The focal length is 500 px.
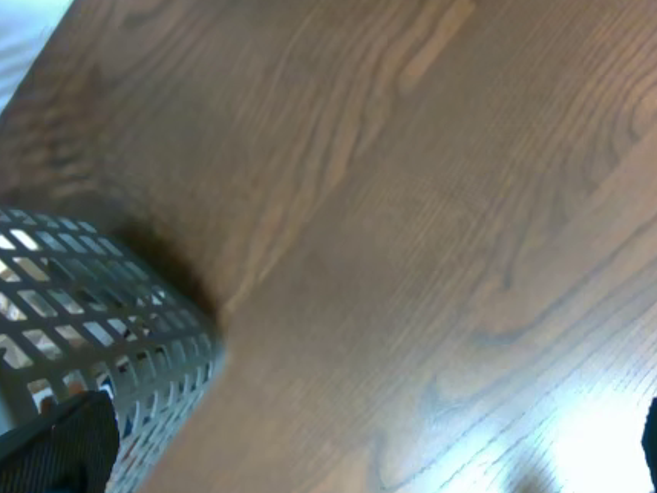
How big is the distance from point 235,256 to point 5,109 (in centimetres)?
32.1

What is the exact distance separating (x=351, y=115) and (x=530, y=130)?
0.161 meters

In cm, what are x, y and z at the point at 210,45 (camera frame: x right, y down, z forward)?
(-11.4, -19.9, 50.6)

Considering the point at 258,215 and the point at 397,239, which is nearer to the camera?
the point at 397,239

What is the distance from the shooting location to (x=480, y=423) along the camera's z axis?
429mm

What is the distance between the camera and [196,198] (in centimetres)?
51.4

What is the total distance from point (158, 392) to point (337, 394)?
164mm

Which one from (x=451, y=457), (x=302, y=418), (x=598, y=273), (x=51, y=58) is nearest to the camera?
(x=598, y=273)

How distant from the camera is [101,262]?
452 millimetres

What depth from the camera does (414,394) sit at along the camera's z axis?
1.467 ft

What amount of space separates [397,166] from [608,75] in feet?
0.632

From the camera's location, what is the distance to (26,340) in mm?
308

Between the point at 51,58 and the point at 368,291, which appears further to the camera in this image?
the point at 51,58

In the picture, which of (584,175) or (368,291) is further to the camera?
(368,291)

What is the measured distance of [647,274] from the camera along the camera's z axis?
383mm

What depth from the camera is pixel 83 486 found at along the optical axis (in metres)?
0.090

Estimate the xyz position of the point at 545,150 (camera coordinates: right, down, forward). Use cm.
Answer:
(18.6, -8.2, 40.7)

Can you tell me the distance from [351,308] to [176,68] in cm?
29.8

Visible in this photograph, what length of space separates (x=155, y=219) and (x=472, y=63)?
0.346m

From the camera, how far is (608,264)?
39.2cm

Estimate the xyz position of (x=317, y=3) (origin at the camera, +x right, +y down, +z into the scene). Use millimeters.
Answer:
(-9, -227, 469)

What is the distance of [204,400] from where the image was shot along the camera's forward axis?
1.693 ft

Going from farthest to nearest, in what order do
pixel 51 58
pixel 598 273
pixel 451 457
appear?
pixel 51 58 → pixel 451 457 → pixel 598 273
